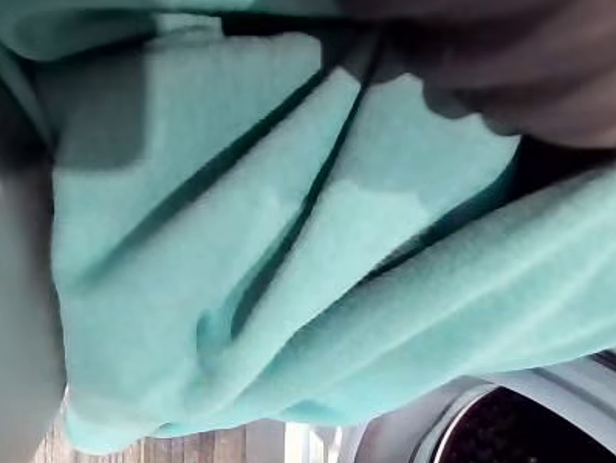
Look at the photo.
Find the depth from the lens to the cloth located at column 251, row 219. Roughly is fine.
0.07 metres
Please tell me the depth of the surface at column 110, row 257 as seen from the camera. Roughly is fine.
0.08 metres
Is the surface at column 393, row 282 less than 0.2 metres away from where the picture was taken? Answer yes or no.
yes
